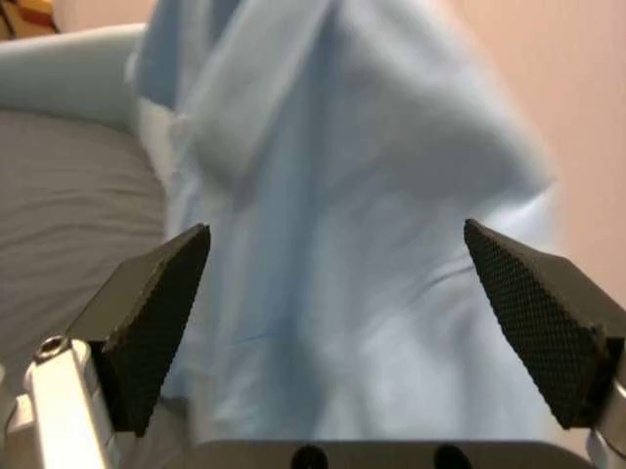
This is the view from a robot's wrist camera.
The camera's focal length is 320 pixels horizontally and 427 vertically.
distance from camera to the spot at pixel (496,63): 57.4 cm
